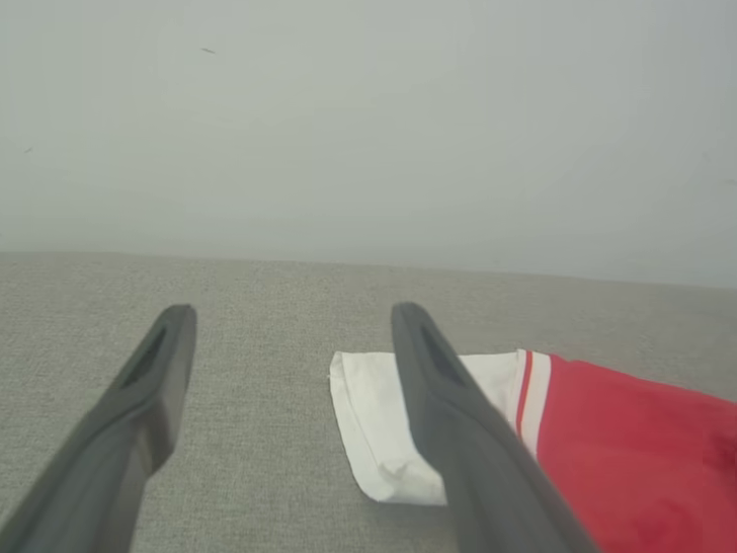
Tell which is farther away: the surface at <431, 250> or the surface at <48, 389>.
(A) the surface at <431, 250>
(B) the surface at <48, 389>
(A)
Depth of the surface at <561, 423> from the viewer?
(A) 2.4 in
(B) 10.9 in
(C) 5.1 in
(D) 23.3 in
(B)
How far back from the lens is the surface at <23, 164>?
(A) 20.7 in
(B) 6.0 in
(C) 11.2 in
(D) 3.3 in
(A)
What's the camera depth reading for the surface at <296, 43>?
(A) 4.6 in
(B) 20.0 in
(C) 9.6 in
(B)
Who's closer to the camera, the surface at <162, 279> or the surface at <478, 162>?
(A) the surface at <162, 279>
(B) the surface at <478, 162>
(A)
